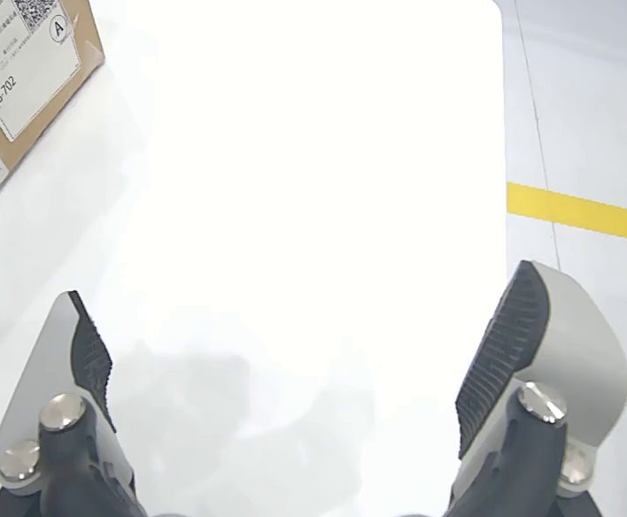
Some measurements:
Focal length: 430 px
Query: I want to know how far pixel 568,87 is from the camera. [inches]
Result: Roughly 50.6 inches.
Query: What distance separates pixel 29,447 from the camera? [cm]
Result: Roughly 7.7 centimeters.
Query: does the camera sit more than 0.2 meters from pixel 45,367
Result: No.
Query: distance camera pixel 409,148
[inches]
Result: Roughly 11.7 inches.
